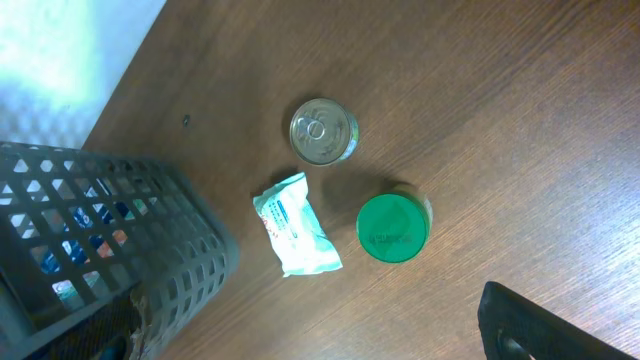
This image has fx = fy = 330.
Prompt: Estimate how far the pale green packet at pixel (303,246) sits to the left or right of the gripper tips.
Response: 1.8 cm to the left.

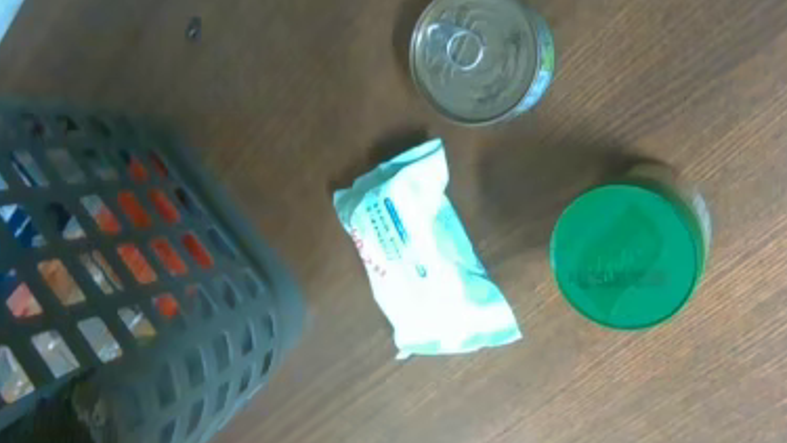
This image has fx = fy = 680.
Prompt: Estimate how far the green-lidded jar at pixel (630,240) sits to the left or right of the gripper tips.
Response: 7.1 cm to the right.

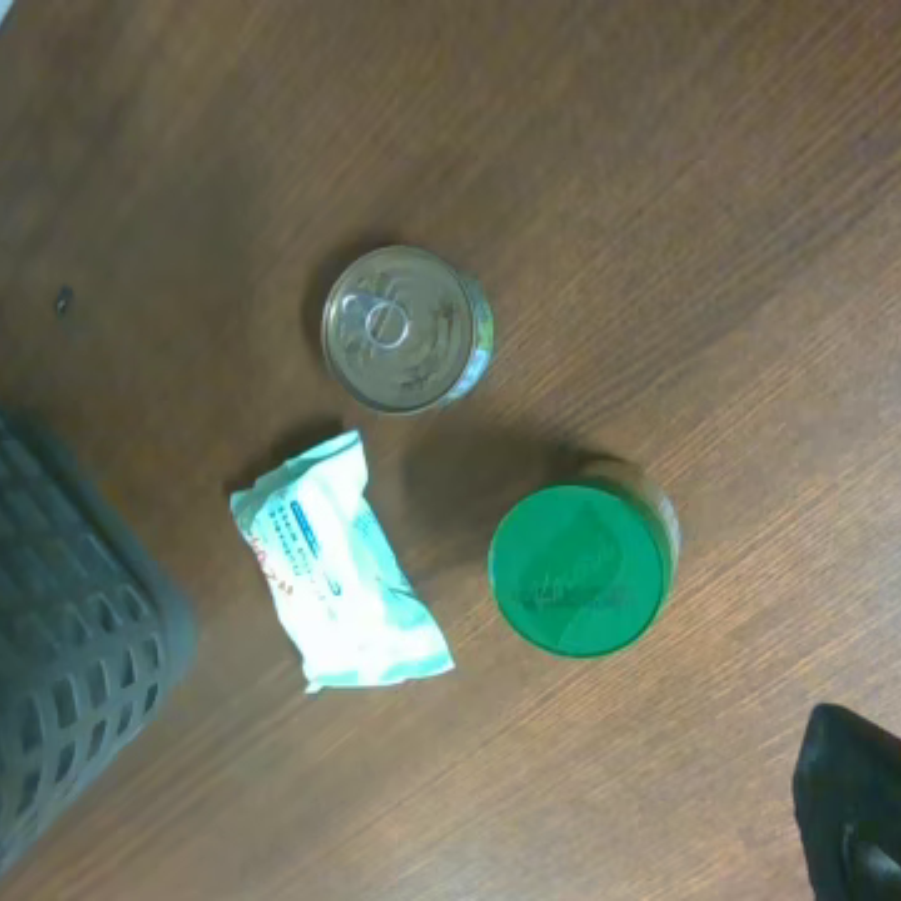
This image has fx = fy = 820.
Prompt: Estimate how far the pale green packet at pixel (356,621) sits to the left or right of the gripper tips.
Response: 1.8 cm to the left.

